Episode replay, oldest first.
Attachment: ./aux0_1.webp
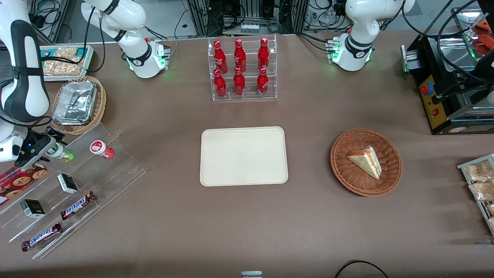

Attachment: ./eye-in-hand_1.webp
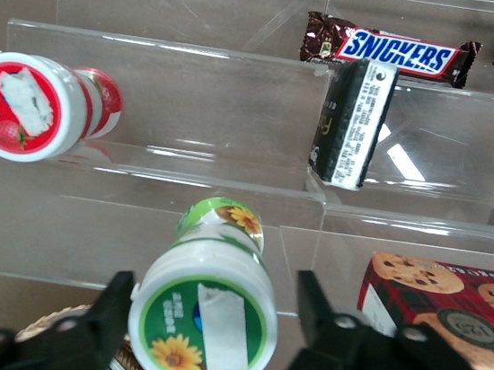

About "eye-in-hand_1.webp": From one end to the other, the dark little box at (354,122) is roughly 0.074 m.
